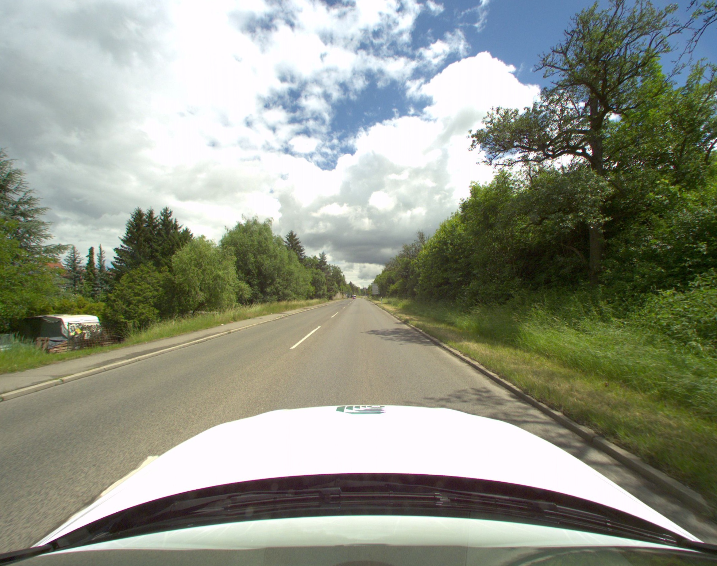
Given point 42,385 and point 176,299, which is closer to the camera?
point 42,385

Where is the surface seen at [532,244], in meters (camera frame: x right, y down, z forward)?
(8.80, -1.92, 15.24)

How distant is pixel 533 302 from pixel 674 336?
4310 mm

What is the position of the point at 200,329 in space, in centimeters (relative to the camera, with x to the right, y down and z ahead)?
(-822, 241, 1532)

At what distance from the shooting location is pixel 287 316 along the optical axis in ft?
81.9

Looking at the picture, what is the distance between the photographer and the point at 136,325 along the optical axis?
63.4 ft

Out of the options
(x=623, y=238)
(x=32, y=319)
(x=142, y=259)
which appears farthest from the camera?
(x=142, y=259)

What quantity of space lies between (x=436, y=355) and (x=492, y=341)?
2.99 m

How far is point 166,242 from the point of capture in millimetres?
42339

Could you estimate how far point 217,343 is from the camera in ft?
35.2

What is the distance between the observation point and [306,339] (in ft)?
33.5

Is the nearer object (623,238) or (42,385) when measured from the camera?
(42,385)

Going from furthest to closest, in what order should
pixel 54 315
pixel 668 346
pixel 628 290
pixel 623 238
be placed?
1. pixel 54 315
2. pixel 623 238
3. pixel 628 290
4. pixel 668 346

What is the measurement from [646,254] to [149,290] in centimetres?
2630

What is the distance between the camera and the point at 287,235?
2579 inches

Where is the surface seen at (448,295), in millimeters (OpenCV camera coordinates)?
(6498, 872, 21556)

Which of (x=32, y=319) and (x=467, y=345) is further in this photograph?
(x=32, y=319)

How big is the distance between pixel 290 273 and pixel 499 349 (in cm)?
3529

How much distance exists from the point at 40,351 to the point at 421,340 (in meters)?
11.0

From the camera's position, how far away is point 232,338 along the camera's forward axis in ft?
39.7

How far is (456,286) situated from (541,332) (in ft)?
40.7

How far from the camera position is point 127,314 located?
19520 mm

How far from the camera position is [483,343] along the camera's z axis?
8.21 metres
